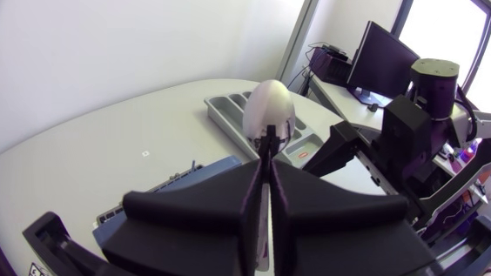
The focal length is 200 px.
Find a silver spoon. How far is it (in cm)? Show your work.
Location: (270, 112)
Edges: (244, 111), (294, 116)
Apparent span = √((294 − 244)² + (116 − 111)²) = 50 px
True span ≈ 3.1 cm
Distance from the camera = focal length × true span ÷ apparent span = 200 × 3.1 ÷ 50 = 12.4 cm
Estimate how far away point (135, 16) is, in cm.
45.4
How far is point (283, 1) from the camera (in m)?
1.02
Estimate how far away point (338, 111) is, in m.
1.08
